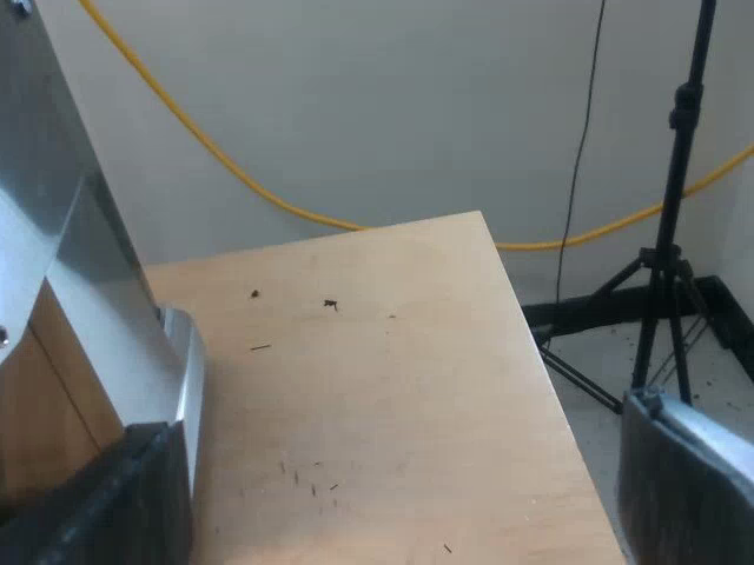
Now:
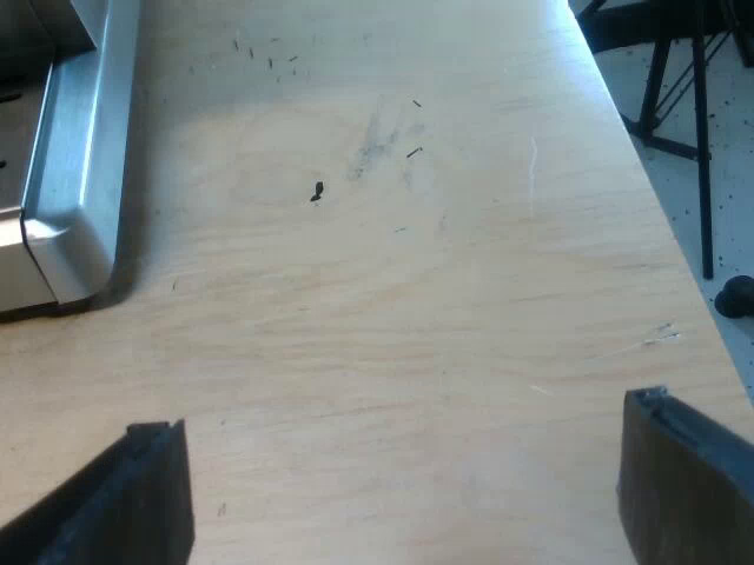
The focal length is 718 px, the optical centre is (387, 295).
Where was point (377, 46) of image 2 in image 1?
[410, 478]
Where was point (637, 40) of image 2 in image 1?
[620, 320]
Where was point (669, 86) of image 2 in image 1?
[657, 366]
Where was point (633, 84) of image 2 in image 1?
[619, 361]
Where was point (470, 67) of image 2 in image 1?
[494, 510]
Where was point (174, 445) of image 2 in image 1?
on the gripper
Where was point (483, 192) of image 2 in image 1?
out of view
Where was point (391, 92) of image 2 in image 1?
[424, 533]
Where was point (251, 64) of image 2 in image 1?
[296, 490]
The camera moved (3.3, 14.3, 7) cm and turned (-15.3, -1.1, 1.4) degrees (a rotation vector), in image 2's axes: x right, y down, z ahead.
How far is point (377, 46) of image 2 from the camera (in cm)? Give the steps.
Match in image 1: (410, 478)
Lens distortion: small
Corrected for the turn = (410, 478) rotated by (15.3, 1.1, -1.4) degrees = (425, 282)
Disparity in y = 282 - 46 = 236 px
Pixels from centre = 282 - 295 = -13 px
Depth = (focal length × move down - pixels from centre × move ahead) / disparity = (718 × 14.3 - (-13) × 7) / 236 = (10267.4 - (-91)) / 236 = 10358.4 / 236 = 43.9 cm
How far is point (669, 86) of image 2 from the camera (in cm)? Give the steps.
Match in image 1: (657, 366)
Lens distortion: small
Corrected for the turn = (657, 366) rotated by (15.3, 1.1, -1.4) degrees = (675, 166)
Disparity in y = 166 - 86 = 80 px
Pixels from centre = 166 - 295 = -129 px
Depth = (focal length × move down - pixels from centre × move ahead) / disparity = (718 × 14.3 - (-129) × 7) / 80 = (10267.4 - (-903)) / 80 = 11170.4 / 80 = 139.6 cm
